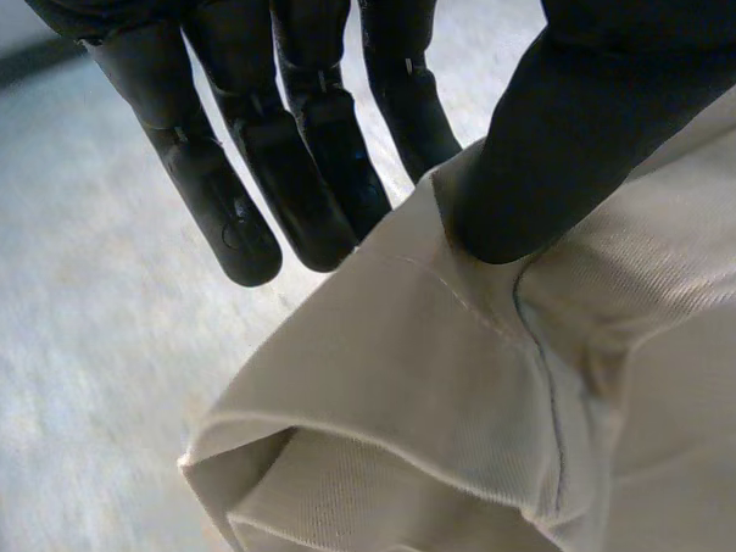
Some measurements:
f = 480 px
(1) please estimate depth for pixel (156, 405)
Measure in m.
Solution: 0.749
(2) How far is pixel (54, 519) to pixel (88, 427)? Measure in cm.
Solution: 12.9
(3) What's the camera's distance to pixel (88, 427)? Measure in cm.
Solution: 74.3
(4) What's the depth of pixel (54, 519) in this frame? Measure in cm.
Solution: 67.7
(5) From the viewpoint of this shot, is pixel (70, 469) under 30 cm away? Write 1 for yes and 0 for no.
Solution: 0
